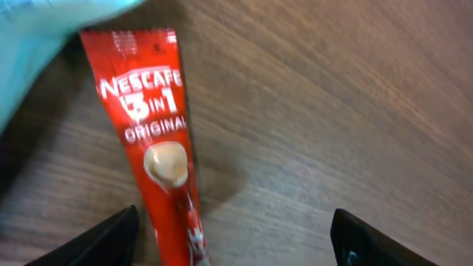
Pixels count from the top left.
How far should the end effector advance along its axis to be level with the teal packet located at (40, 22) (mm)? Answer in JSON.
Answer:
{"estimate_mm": 6}
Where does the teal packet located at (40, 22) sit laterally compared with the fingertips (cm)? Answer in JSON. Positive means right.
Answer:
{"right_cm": -5.8}
